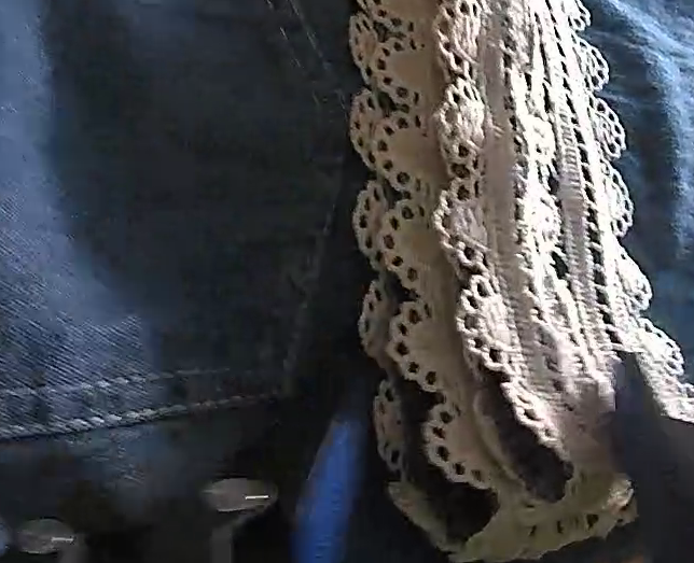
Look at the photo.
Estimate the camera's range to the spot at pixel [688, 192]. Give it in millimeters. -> The depth is 167 millimeters.
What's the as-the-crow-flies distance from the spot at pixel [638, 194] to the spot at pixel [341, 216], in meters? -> I'd say 0.086 meters.
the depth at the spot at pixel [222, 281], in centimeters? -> 10.7 centimeters or so.
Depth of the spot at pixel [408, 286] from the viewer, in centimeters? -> Approximately 11.7 centimeters.
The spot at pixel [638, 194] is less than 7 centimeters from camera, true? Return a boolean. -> false
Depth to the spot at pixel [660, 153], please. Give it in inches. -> Estimated at 6.4 inches.
